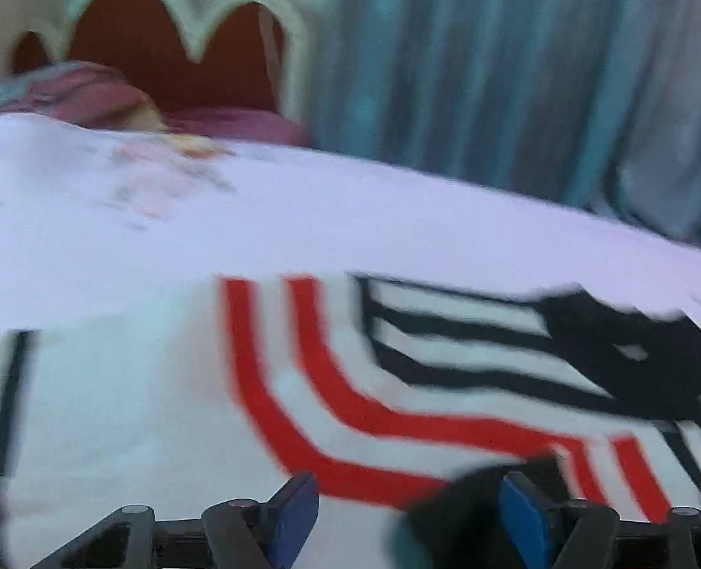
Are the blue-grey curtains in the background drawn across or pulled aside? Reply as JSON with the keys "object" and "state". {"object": "curtains", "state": "drawn across"}
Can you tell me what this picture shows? A blurry view of a white cloth item with red and black stripes spread out in front of two gripper fingers, with a pale surface, a cream and reddish-brown headboard and blue-grey curtains behind it.
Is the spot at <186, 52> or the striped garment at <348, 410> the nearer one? Pretty sure it's the striped garment at <348, 410>.
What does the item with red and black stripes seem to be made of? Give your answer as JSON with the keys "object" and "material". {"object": "striped item", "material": "fabric"}
